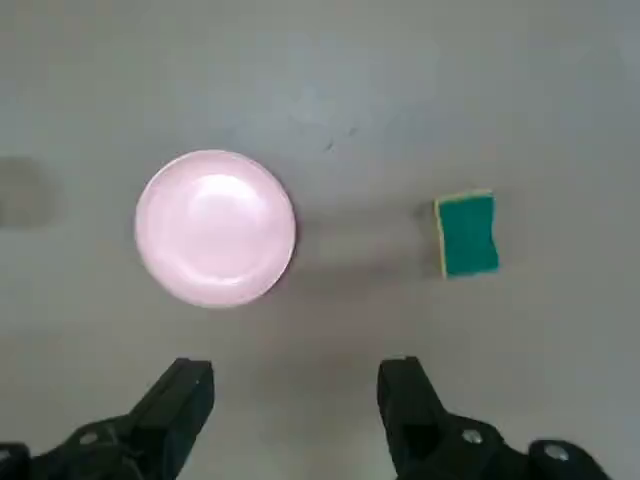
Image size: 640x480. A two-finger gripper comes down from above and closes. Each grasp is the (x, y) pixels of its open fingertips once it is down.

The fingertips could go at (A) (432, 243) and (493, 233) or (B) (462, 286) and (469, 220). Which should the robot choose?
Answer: A

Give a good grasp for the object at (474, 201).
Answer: [[429, 238], [494, 227]]

